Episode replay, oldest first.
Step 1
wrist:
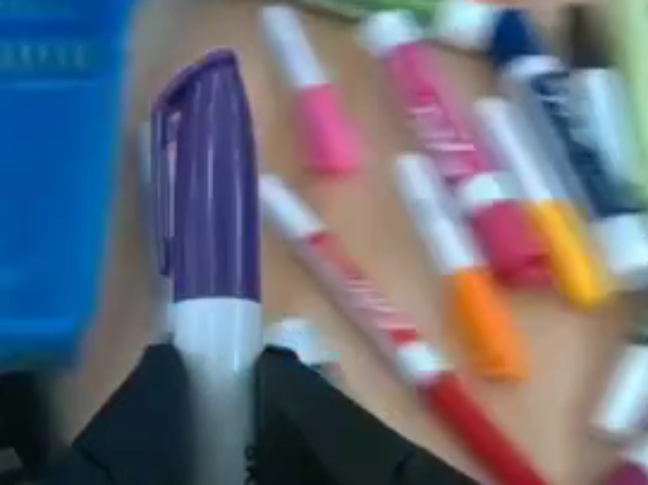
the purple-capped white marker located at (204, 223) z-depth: 0.11 m
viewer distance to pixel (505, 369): 0.25 m
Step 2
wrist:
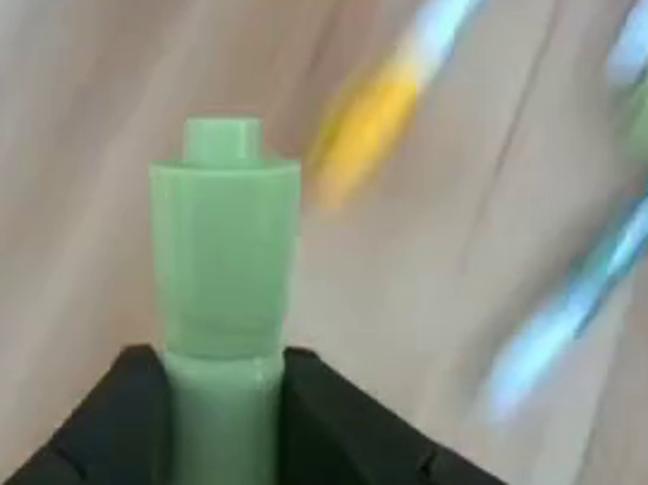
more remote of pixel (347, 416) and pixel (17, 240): pixel (17, 240)
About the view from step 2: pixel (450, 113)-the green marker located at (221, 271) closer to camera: the green marker located at (221, 271)
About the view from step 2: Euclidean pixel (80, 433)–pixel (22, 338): 0.09 m
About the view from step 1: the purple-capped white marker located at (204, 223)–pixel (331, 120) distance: 0.19 m
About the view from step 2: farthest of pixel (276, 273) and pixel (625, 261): pixel (625, 261)
